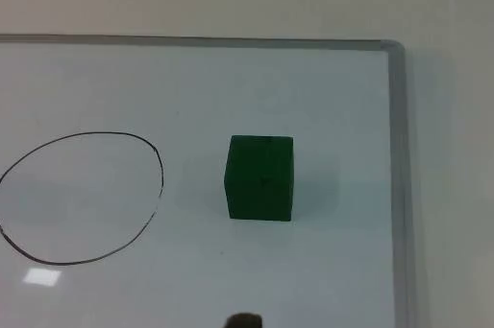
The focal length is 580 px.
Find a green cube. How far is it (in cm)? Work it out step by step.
Pixel: (259, 161)
Opposite edges: (257, 218), (260, 136)
Apparent size = sqrt((260 - 257)^2 + (218 - 136)^2) = 82 px
Real size ≈ 6.5 cm
Distance from the camera = focal length * real size / apparent size = 580 * 6.5 / 82 = 46.0 cm
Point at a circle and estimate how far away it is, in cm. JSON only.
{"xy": [80, 197], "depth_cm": 49.2}
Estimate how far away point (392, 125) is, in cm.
52.9
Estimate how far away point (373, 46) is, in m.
0.603
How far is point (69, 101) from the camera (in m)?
0.573
